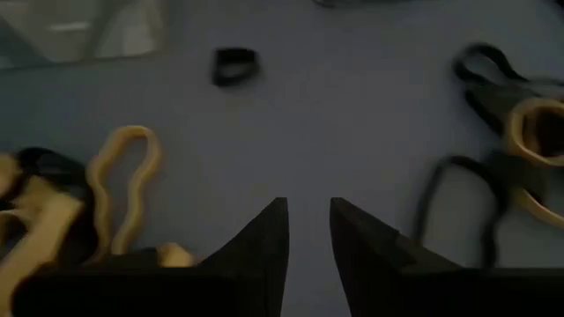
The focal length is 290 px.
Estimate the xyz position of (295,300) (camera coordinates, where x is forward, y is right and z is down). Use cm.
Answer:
(20.9, 0.8, 10.3)

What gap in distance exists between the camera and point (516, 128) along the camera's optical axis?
9.05 inches

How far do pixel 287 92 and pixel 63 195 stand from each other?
203 mm

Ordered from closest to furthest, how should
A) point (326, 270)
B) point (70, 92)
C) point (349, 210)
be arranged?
point (349, 210), point (326, 270), point (70, 92)

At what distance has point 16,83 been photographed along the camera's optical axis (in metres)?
0.295

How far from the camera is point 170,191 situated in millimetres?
245

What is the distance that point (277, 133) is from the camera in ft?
0.877

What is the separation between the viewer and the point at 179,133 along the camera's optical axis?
0.268m

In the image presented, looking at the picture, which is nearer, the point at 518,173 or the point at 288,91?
the point at 518,173

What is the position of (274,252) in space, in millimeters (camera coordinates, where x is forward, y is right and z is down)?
(66, -2, 21)

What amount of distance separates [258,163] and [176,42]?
0.578 feet

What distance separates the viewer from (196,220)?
0.235m

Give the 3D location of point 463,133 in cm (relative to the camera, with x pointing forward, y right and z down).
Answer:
(26.5, 16.6, -2.5)

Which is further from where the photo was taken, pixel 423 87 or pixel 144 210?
pixel 423 87

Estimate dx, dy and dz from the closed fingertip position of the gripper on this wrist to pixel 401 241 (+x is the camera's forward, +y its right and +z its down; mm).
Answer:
(-39, 18, 1)

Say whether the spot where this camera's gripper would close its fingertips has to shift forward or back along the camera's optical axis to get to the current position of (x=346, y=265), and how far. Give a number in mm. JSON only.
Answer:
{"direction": "back", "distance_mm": 23}

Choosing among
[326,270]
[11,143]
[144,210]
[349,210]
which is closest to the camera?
[349,210]

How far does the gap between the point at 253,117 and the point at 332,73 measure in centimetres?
9.6

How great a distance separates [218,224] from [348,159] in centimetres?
12.4

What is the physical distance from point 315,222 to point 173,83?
19.9cm

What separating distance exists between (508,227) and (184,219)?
0.859 ft

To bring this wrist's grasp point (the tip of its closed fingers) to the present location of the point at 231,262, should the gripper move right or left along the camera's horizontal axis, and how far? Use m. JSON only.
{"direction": "left", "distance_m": 0.021}

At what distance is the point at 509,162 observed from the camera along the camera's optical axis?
0.756 feet

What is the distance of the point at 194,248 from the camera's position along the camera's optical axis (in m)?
0.225

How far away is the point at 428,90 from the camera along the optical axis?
286 mm

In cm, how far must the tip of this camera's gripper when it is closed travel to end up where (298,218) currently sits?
12.8
